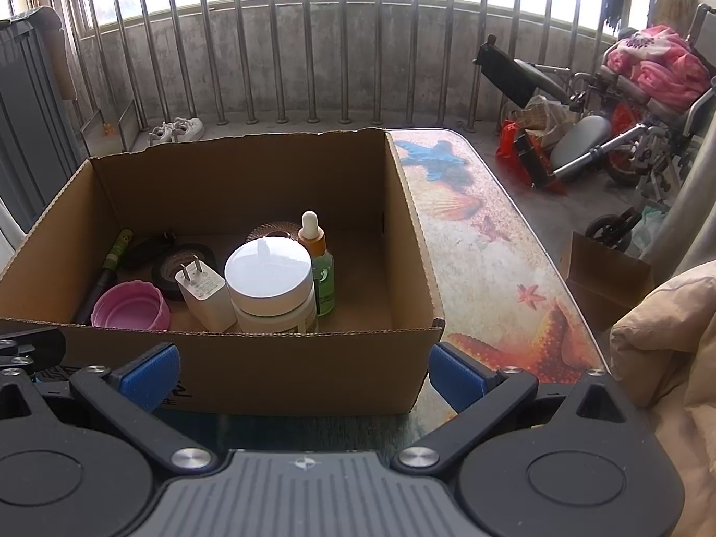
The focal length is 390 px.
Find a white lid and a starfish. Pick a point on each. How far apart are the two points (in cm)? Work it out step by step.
White lid: at (266, 272), depth ~ 22.3 cm
Starfish: at (527, 296), depth ~ 31.8 cm
Offset across the image ~ 22.7 cm
Depth offset = 31.8 - 22.3 = 9.5 cm
Straight-line distance = sqrt(offset across the image**2 + depth offset**2) = sqrt(22.7**2 + 9.5**2) = 24.6 cm
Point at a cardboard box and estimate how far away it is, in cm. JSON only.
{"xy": [205, 192], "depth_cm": 37.6}
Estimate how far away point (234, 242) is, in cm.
39.9
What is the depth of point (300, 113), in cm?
169.6
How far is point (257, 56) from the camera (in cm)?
152.5
